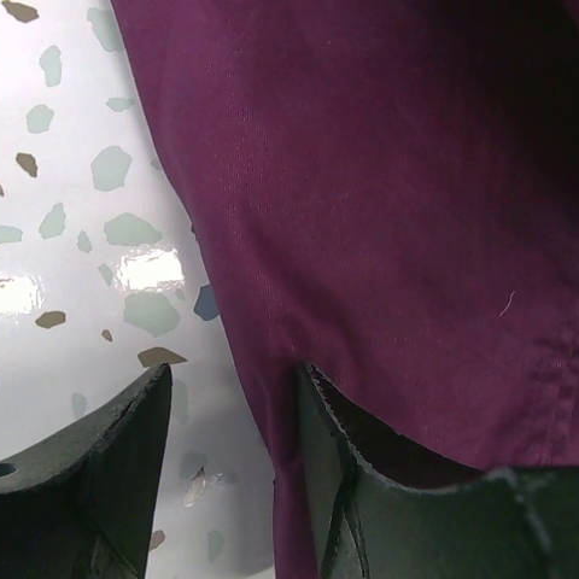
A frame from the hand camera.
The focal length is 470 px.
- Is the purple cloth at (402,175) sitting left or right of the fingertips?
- Right
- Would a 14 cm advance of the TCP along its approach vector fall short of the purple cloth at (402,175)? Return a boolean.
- False
